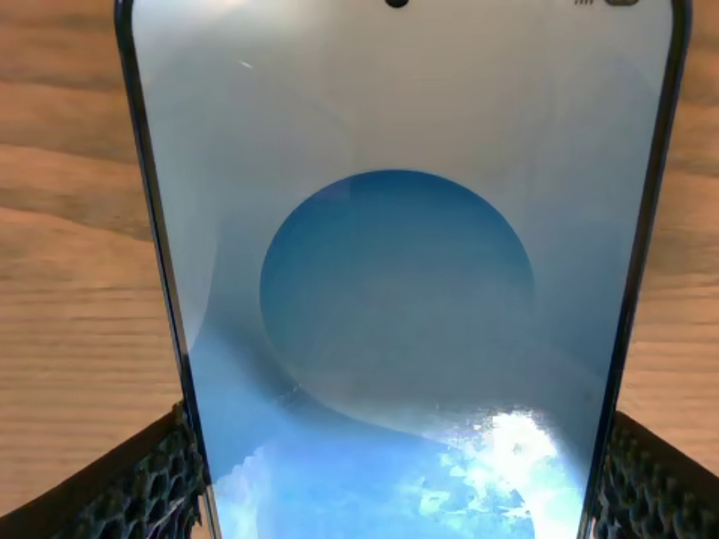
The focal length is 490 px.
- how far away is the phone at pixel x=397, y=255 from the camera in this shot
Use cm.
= 7.6
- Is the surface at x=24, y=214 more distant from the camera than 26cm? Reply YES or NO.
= NO
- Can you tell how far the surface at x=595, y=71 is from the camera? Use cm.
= 6.4
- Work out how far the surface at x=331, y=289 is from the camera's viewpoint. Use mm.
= 79
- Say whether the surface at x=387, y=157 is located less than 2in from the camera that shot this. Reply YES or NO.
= NO
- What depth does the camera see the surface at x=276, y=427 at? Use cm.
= 9.0
